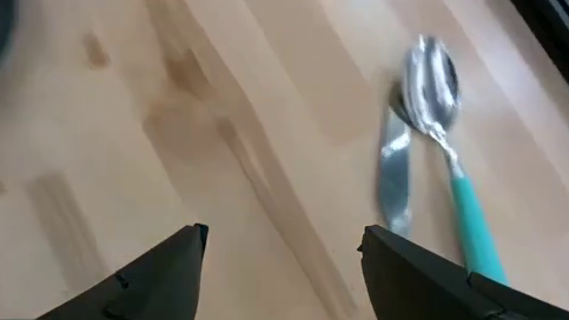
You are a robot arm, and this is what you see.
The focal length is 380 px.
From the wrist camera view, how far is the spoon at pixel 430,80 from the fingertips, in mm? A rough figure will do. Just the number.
177
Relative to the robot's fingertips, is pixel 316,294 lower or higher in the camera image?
lower
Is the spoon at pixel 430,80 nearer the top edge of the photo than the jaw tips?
yes
